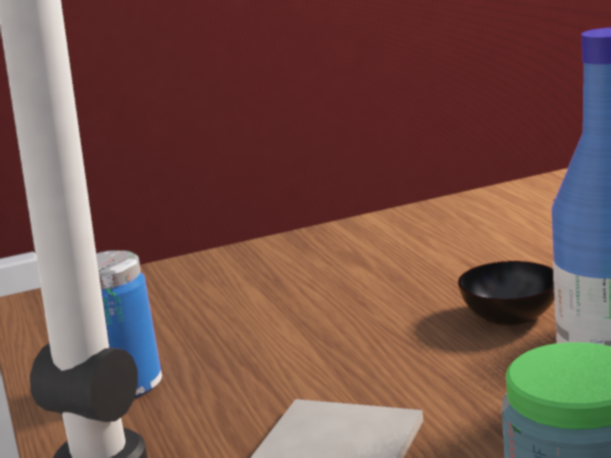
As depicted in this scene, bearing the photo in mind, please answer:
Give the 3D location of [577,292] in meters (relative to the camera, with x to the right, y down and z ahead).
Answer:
(0.178, 0.042, 0.707)

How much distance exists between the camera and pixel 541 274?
102.1 centimetres

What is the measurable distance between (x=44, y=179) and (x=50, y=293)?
0.264 feet

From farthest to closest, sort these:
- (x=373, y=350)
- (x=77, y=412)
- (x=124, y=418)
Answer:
(x=373, y=350), (x=124, y=418), (x=77, y=412)

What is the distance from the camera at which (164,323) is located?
3.556 feet

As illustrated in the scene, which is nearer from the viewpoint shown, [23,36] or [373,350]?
[23,36]

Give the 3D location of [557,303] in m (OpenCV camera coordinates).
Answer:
(0.171, 0.051, 0.733)

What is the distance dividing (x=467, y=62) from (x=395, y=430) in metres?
2.846

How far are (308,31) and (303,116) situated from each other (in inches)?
11.31

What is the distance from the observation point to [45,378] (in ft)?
2.491

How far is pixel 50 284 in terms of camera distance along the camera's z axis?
737 mm

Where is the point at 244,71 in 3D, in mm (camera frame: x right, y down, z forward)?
(-200, -523, 3574)

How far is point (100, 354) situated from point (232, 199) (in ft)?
9.776

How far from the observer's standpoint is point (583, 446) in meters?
0.542

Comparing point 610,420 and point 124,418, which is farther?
point 124,418

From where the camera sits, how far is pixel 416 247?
3.960ft

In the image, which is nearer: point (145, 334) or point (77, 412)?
point (77, 412)

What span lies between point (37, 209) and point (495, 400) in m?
0.389

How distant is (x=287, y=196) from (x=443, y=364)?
9.175 ft

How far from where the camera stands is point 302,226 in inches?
147.55

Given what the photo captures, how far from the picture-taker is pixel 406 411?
843 mm

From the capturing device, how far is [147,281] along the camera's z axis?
3.939 ft

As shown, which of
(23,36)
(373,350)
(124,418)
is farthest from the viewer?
(373,350)
